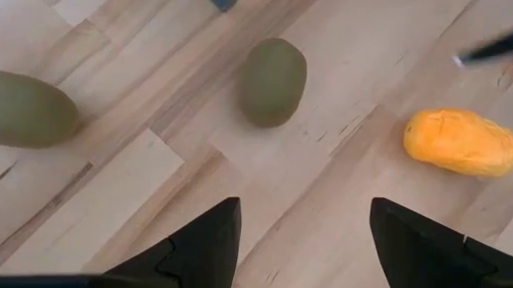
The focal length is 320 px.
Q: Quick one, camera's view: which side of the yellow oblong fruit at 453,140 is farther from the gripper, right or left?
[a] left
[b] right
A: [b]
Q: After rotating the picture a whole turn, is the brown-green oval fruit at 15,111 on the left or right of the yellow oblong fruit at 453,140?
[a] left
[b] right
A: [a]
